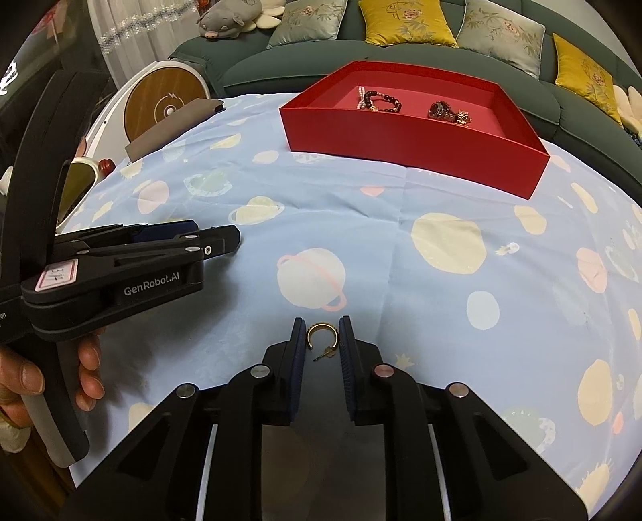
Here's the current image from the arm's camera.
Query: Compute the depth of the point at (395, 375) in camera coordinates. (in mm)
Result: About 72 mm.
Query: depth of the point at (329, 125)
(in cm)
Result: About 19.1 cm.
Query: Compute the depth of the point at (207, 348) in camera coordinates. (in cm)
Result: About 13.1 cm.
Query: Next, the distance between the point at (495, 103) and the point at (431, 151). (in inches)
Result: About 9.4 in.
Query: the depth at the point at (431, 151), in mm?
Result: About 174 mm.
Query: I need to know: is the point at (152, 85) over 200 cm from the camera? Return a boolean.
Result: False
